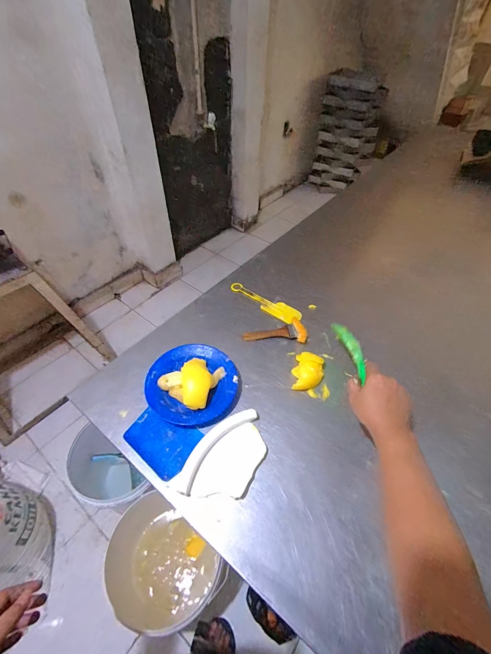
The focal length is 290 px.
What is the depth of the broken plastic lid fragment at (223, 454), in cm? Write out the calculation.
Edge pixels: (254, 409), (191, 497)
True span ≈ 17.0 cm
Span in the image = √((254 − 191)² + (497 − 409)²) = 108 px
Depth = focal length × true span ÷ span in the image = 290 × 17.0 ÷ 108 = 45.6 cm
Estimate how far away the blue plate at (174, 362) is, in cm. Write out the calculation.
Edge pixels: (144, 385), (241, 385)
True span ≈ 18.1 cm
Span in the image = 241 − 144 = 97 px
Depth = focal length × true span ÷ span in the image = 290 × 18.1 ÷ 97 = 54.1 cm
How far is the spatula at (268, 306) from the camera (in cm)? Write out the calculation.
Edge pixels: (231, 284), (299, 320)
True span ≈ 18.7 cm
Span in the image = √((299 − 231)² + (320 − 284)²) = 77 px
Depth = focal length × true span ÷ span in the image = 290 × 18.7 ÷ 77 = 70.4 cm
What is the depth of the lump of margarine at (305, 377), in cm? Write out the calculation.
Edge pixels: (311, 353), (311, 397)
True span ≈ 8.6 cm
Span in the image = 397 − 353 = 44 px
Depth = focal length × true span ÷ span in the image = 290 × 8.6 ÷ 44 = 56.7 cm
